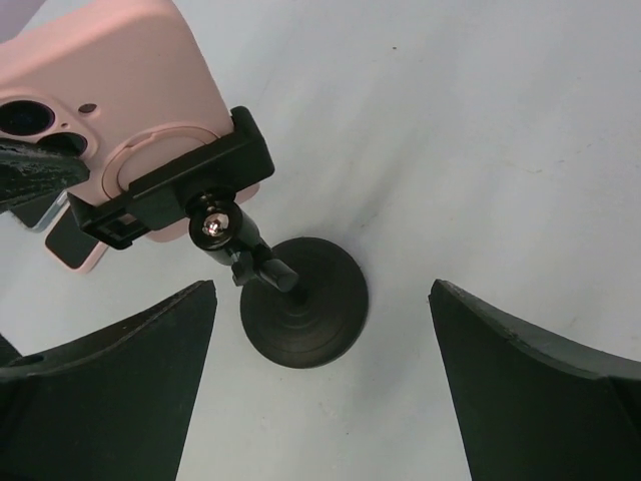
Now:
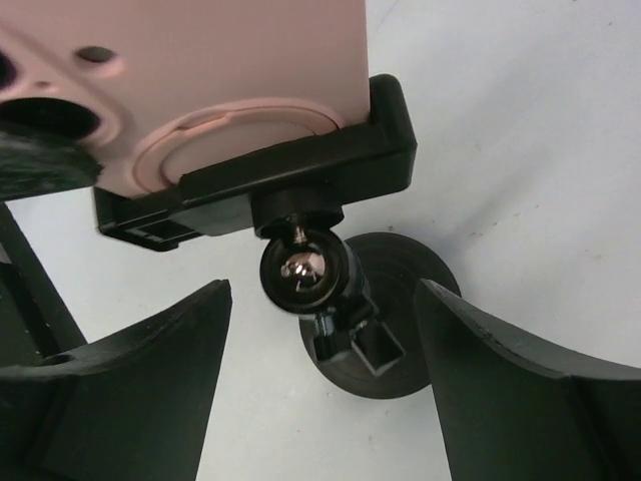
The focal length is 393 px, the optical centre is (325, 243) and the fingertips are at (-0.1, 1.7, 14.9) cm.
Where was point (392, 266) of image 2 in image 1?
[308, 261]
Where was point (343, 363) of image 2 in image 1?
[282, 343]
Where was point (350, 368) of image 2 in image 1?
[288, 345]
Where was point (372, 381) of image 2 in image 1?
[310, 353]
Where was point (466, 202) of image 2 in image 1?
[352, 205]
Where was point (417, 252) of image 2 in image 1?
[324, 247]
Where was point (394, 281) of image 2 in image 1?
[312, 272]
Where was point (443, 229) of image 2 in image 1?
[340, 229]
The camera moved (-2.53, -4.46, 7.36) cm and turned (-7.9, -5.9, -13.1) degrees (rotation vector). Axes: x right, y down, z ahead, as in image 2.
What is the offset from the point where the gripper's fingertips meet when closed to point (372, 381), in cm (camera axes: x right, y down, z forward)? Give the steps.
Same point in image 1: (310, 353)
Lens distortion: small
With the camera's turn undone = (310, 353) rotated by (7.9, 5.9, 13.1) degrees = (332, 295)
Disparity in y = 295 − 381 = -86 px
Pixels from centre = 295 − 243 = 52 px
Depth = (focal length × move down − pixels from centre × move ahead) ÷ disparity = (393 × (-4.46) − 52 × 7.36) ÷ (-86) = (-1752.78 − 382.72) ÷ (-86) = -2135.5 ÷ (-86) = 24.8 cm
Right of the camera = (x − centre x) × depth ÷ focal length = (372 − 325) × 24.8 ÷ 393 = 3.0 cm
Down from the camera = (y − centre y) × depth ÷ focal length = (381 − 243) × 24.8 ÷ 393 = 8.7 cm
From the fingertips = (right, down, depth) − fingertips = (3.0, 8.7, 24.8) − (-0.1, 1.7, 14.9) = (3.1, 7.0, 9.9) cm
Between the fingers? no
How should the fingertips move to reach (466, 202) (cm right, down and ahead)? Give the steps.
Same point in image 1: (352, 205)
Lens distortion: small
With the camera's turn undone = (352, 205) rotated by (7.9, 5.9, 13.1) degrees = (408, 161)
Disparity in x = 408 − 466 = -58 px
Pixels from centre = 408 − 325 = 83 px
Depth = (focal length × move right − pixels from centre × move ahead) ÷ disparity = (393 × (-2.53) − 83 × 7.36) ÷ (-58) = (-994.29 − 610.88) ÷ (-58) = -1605.17 ÷ (-58) = 27.7 cm
Right of the camera = (x − centre x) × depth ÷ focal length = (466 − 325) × 27.7 ÷ 393 = 9.9 cm
Down from the camera = (y − centre y) × depth ÷ focal length = (202 − 243) × 27.7 ÷ 393 = -2.9 cm
From the fingertips = (right, down, depth) − fingertips = (9.9, -2.9, 27.7) − (-0.1, 1.7, 14.9) = (10.0, -4.6, 12.8) cm
Between the fingers? no
